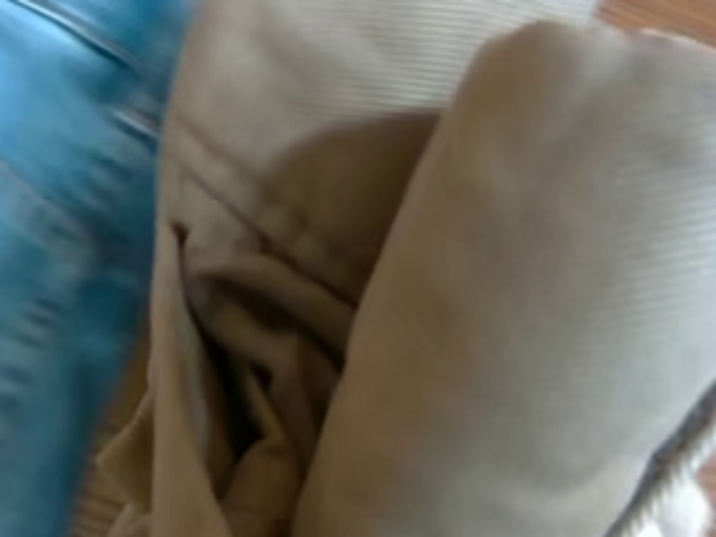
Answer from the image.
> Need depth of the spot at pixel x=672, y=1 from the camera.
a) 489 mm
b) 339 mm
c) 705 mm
b)
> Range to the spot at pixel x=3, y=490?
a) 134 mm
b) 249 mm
b)
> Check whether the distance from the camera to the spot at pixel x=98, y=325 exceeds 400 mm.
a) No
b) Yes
a)
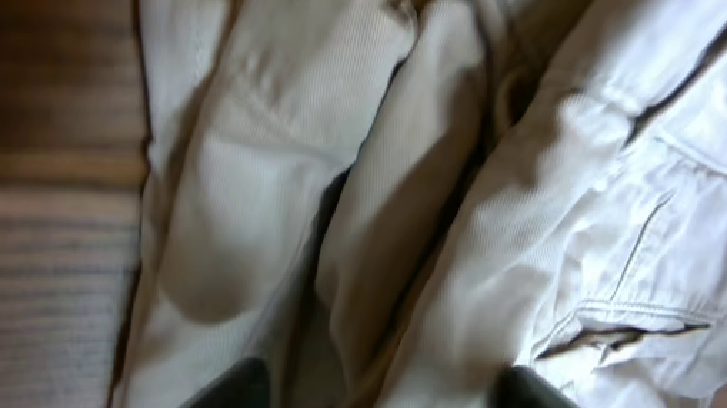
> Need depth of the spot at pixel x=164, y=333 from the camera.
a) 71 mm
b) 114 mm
b)
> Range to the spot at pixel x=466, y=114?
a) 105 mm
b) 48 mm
a)
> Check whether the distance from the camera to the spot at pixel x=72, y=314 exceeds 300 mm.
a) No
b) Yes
a)
